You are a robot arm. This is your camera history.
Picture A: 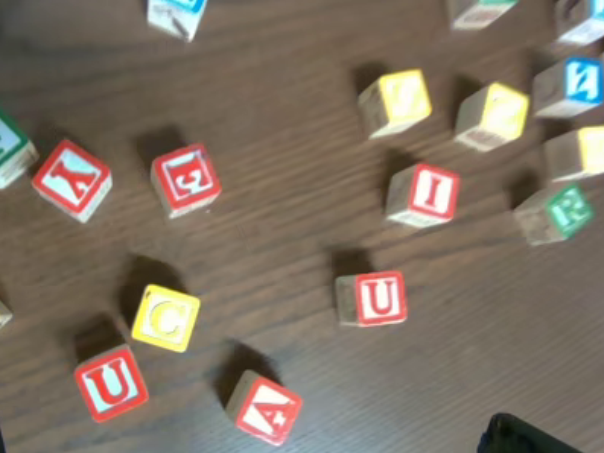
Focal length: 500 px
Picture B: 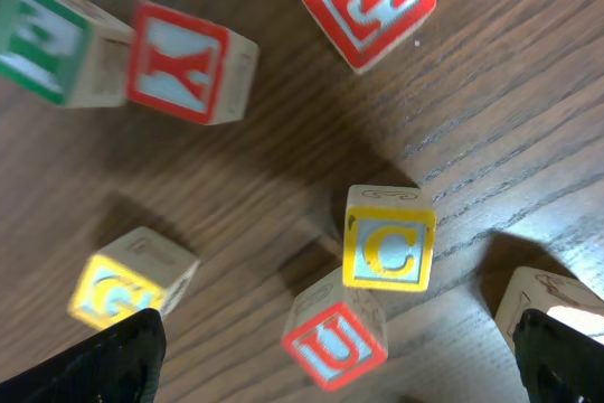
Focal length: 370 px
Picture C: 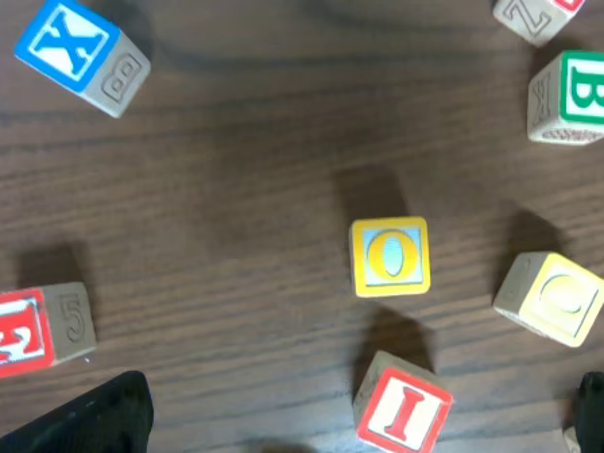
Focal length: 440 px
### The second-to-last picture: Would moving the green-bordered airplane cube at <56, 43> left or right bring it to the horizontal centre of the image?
Right.

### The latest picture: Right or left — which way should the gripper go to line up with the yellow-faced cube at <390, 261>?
Right.

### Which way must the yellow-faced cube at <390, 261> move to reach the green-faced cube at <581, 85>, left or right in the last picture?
Right.

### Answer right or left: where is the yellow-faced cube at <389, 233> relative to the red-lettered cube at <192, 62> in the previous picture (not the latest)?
Right.

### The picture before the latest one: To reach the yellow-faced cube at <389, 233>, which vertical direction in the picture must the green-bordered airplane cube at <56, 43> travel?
Down.

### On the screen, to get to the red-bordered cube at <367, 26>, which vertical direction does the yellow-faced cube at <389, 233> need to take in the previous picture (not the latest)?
Up.

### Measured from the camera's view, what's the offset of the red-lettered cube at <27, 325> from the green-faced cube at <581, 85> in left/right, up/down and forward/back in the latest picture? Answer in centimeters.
21.4 centimetres to the left / 9.5 centimetres down / 1.8 centimetres back.

